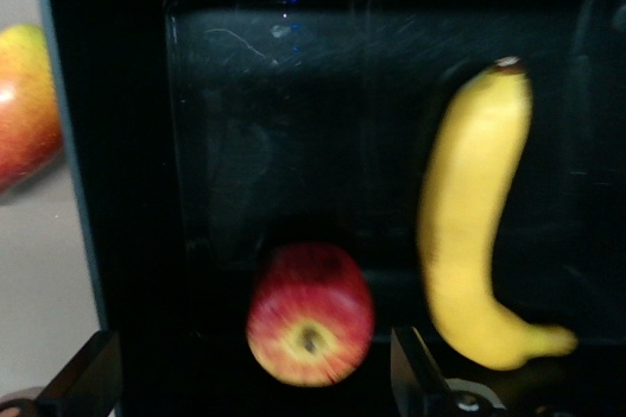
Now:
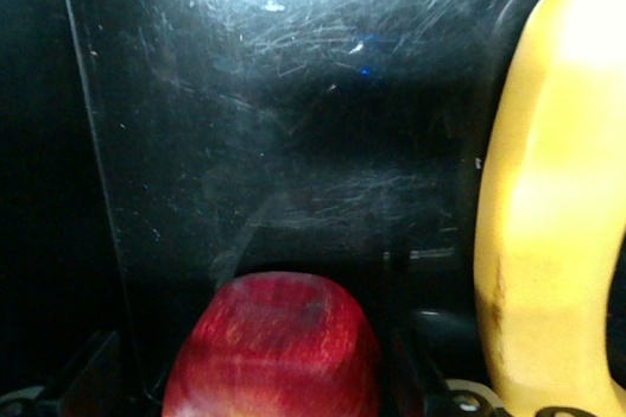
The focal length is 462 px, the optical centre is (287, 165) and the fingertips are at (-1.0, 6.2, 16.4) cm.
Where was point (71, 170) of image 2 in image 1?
[169, 178]
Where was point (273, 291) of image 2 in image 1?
[308, 252]
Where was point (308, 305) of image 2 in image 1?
[330, 259]
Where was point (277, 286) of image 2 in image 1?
[308, 249]
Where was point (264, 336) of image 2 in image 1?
[313, 275]
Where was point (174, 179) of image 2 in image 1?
[232, 183]
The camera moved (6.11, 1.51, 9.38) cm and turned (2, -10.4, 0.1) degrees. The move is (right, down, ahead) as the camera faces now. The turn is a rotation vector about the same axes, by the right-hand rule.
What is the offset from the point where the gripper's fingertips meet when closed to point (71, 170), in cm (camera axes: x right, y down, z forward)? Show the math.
In image 1: (169, 178)
Lens distortion: small
Corrected for the turn = (169, 178) rotated by (-2, 10.4, -0.1) degrees = (255, 194)
Disparity in x = 255 - 71 = 184 px
Pixels from centre = 255 - 287 = -32 px
Depth = (focal length * move right - pixels from centre * move ahead) / disparity = (462 * 6.11 - (-32) * 9.38) / 184 = (2822.82 - (-300.16)) / 184 = 3122.98 / 184 = 17.0 cm
Right of the camera = (x - centre x) * depth / focal length = (71 - 287) * 17.0 / 462 = -7.9 cm
Down from the camera = (y - centre y) * depth / focal length = (170 - 165) * 17.0 / 462 = 0.2 cm
From the fingertips = (right, down, depth) - fingertips = (-7.9, 0.2, 17.0) - (-1.0, 6.2, 16.4) = (-6.9, -6.0, 0.6) cm
Is that point where the fingertips would close? no
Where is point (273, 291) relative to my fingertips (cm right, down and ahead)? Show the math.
In image 1: (308, 252)
Lens distortion: small
Corrected for the turn = (308, 252) rotated by (-2, 10.4, -0.1) degrees = (394, 271)
Disparity in x = 394 - 273 = 121 px
Pixels from centre = 394 - 287 = 107 px
Depth = (focal length * move right - pixels from centre * move ahead) / disparity = (462 * 6.11 - 107 * 9.38) / 121 = (2822.82 - 1003.66) / 121 = 1819.16 / 121 = 15.0 cm
Right of the camera = (x - centre x) * depth / focal length = (273 - 287) * 15.0 / 462 = -0.5 cm
Down from the camera = (y - centre y) * depth / focal length = (291 - 165) * 15.0 / 462 = 4.1 cm
From the fingertips = (right, down, depth) - fingertips = (-0.5, 4.1, 15.0) - (-1.0, 6.2, 16.4) = (0.5, -2.1, -1.4) cm
Is that point where the fingertips would close? no
